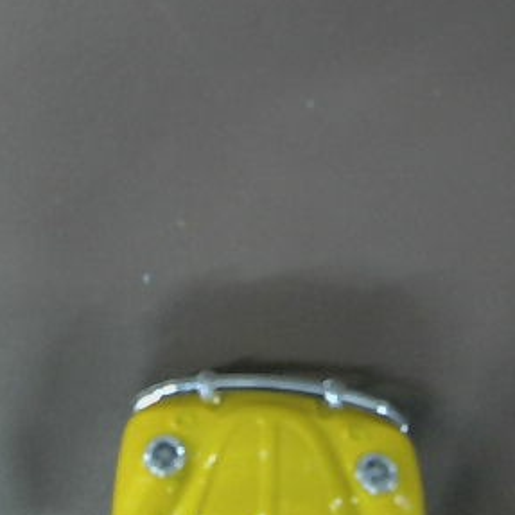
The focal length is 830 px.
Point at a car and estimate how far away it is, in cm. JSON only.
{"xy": [246, 469], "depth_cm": 12.7}
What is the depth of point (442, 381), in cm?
14.1
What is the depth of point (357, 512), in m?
0.12
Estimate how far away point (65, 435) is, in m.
0.15
